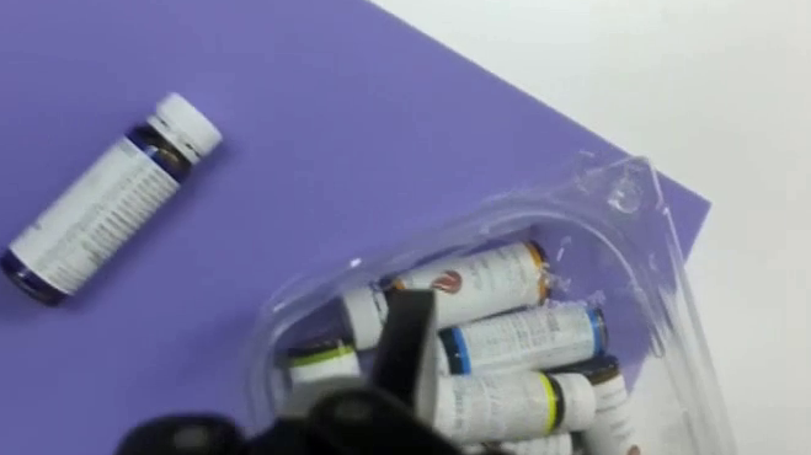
<question>If you had to point to where the bottle seen at (135, 175) isn't, would you point right or left of centre?</question>
<answer>right</answer>
<question>Suppose you trimmed away the right half of the picture. Would most of the bottle seen at (135, 175) remain?</question>
<answer>yes</answer>
